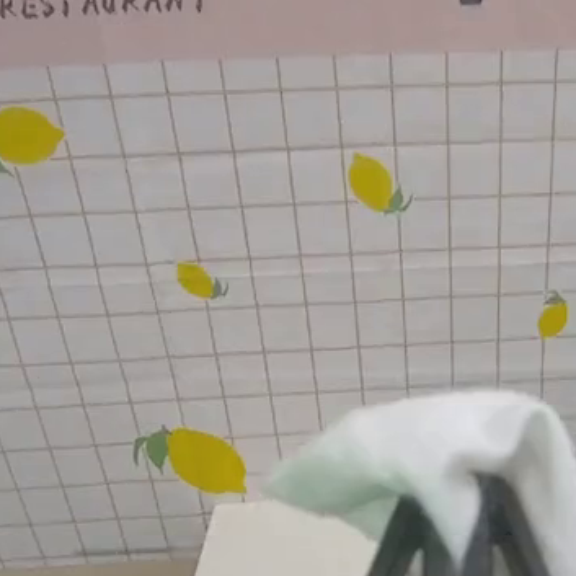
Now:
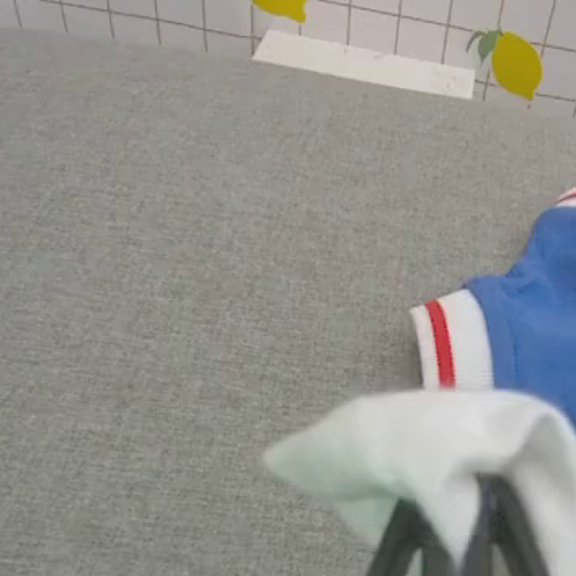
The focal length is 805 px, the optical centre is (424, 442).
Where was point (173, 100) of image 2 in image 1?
out of view
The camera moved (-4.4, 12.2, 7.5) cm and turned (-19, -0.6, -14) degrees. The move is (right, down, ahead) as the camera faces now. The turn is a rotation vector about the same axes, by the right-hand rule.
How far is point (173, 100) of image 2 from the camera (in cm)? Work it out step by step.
Same point in image 1: out of view, so can't triangulate
Depth ≈ 30.7 cm
